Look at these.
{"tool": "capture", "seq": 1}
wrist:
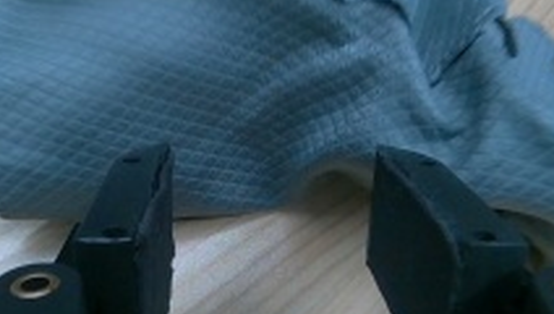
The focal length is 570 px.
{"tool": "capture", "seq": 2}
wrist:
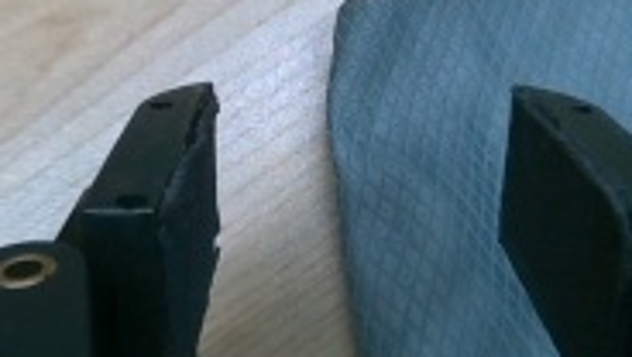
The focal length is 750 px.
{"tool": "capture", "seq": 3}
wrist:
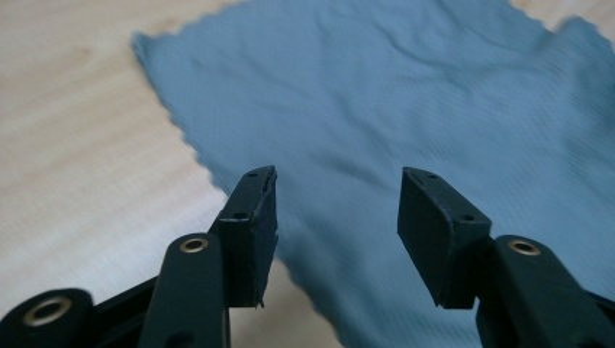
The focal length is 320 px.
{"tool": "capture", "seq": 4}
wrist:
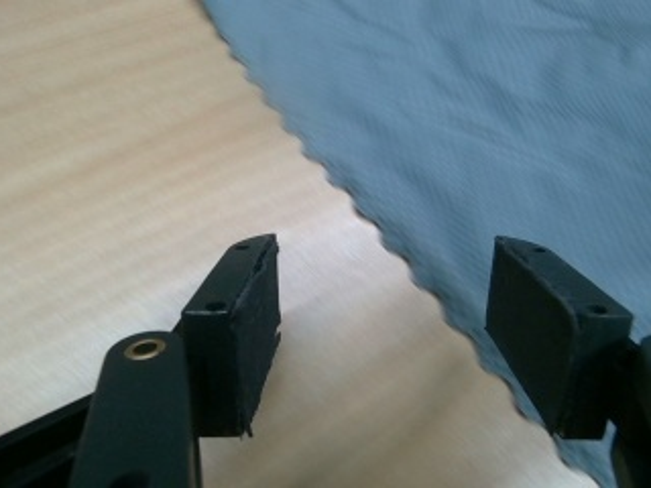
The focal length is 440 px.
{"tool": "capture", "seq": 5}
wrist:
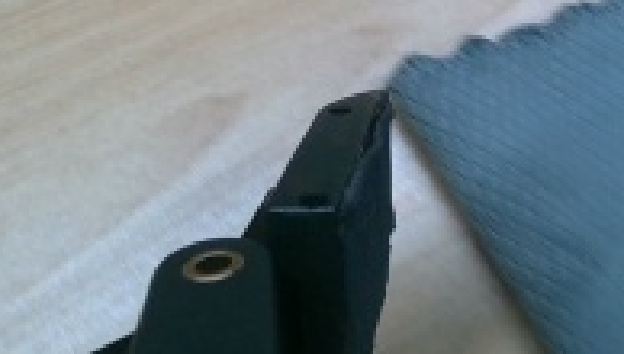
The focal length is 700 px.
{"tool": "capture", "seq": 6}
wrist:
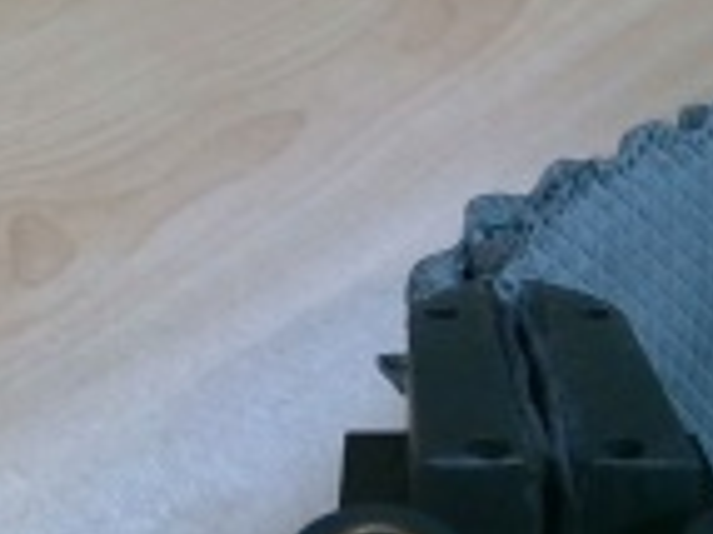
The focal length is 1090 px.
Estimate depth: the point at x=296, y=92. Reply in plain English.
From where the picture was taken, the point at x=296, y=92 is about 22.2 cm away.
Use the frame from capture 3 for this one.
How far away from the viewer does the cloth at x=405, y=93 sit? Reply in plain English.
From the lens, the cloth at x=405, y=93 is about 17.3 cm away.
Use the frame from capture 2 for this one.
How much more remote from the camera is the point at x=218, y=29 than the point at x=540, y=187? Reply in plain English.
The additional distance from the camera to the point at x=218, y=29, beyond the point at x=540, y=187, is 5.0 cm.
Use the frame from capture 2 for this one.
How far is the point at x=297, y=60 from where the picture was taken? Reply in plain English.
The distance from the camera to the point at x=297, y=60 is 14.1 cm.
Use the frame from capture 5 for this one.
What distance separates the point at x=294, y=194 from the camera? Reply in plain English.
The distance from the camera to the point at x=294, y=194 comes out to 7.7 cm.
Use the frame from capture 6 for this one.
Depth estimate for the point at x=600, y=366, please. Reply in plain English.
The camera is separated from the point at x=600, y=366 by 8.6 cm.
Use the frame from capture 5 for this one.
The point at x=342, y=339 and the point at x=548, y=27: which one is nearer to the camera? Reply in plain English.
Between the point at x=342, y=339 and the point at x=548, y=27, the one more in the foreground is the point at x=342, y=339.
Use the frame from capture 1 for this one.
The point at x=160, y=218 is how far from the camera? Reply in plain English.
Looking through the camera, the point at x=160, y=218 is about 8.5 cm away.
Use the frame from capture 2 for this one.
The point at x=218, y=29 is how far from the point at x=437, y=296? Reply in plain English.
The 3D distance between the point at x=437, y=296 and the point at x=218, y=29 comes to 6.4 cm.
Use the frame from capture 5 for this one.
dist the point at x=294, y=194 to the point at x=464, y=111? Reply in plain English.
The straight-line distance between the point at x=294, y=194 and the point at x=464, y=111 is 7.4 cm.
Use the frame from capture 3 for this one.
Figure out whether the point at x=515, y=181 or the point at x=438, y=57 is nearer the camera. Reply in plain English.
Of the point at x=515, y=181 and the point at x=438, y=57, the one nearer the lens is the point at x=515, y=181.
